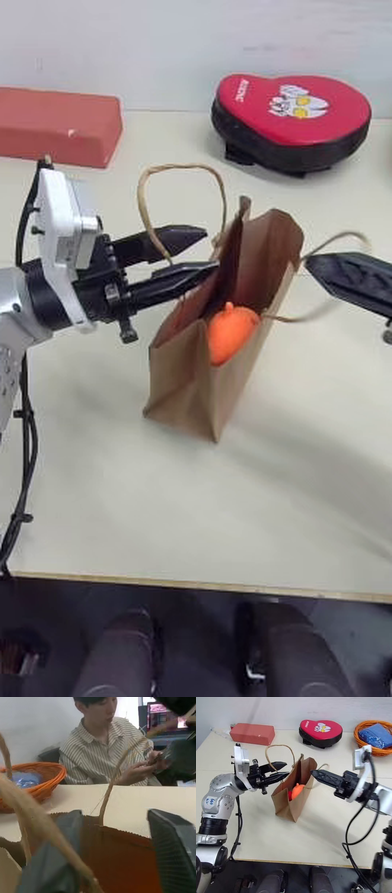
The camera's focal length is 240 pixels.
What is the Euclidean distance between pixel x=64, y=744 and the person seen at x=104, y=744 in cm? 17.2 centimetres.
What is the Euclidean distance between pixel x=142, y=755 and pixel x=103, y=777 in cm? 19.1 centimetres.
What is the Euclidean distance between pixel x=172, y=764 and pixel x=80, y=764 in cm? 77.8 centimetres.
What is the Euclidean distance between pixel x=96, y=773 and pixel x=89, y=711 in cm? 24.1 centimetres.
